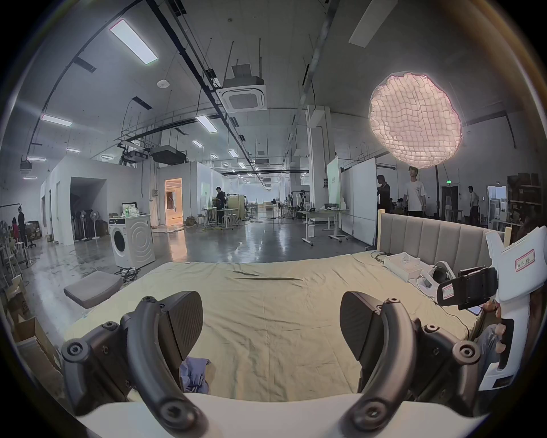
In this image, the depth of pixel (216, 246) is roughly 3.65 m.
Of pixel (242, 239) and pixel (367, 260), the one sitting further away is pixel (242, 239).
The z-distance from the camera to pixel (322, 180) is 6.05 m.
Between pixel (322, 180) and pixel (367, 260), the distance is 5.40 m.
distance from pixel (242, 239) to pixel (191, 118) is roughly 3.99 m
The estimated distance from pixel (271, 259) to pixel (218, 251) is 1.28 m.
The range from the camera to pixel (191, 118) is 3.90 m.
